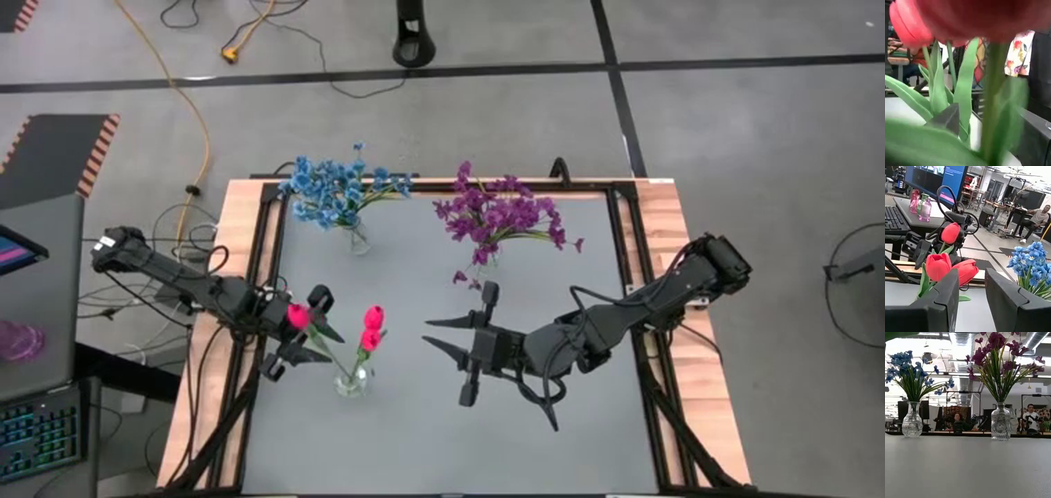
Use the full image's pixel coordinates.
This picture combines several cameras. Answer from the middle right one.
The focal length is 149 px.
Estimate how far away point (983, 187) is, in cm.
499.0
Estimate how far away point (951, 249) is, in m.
0.356
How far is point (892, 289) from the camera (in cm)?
52.1
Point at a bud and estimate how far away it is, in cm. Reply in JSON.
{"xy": [950, 233], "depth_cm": 32.3}
